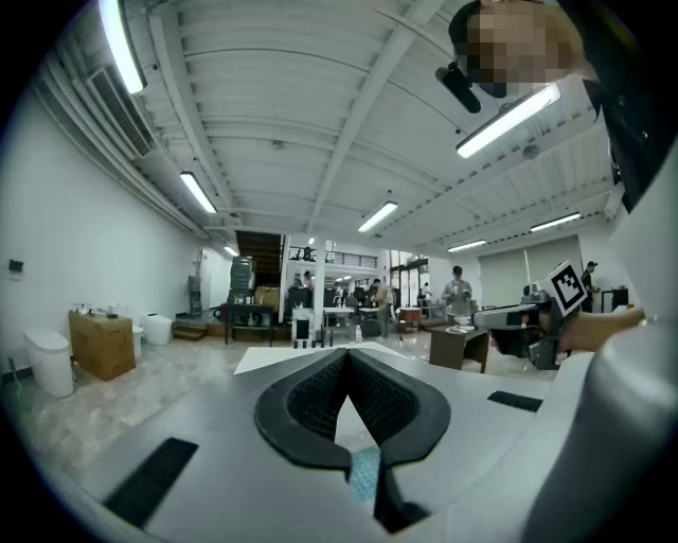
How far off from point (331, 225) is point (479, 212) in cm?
351.7

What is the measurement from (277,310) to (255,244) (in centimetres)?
212.2

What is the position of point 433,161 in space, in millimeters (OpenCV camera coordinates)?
(1221, -1483, 1764)

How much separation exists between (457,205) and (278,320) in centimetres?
490.3

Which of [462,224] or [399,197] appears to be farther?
[462,224]

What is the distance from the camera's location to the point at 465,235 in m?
3.76

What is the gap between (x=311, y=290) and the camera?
14.743 feet

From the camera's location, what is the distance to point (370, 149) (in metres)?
1.71

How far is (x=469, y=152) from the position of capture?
1.15 metres

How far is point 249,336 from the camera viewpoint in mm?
3288

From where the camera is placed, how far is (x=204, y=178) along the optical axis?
197.7cm

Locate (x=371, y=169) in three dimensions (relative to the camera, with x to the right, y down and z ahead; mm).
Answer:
(397, -1464, 2068)

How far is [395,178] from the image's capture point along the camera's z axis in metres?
2.23

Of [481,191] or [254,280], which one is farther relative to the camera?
[254,280]

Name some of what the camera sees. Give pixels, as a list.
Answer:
- teal mat [364,474]

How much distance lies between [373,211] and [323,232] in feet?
5.23

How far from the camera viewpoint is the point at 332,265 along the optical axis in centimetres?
589.0
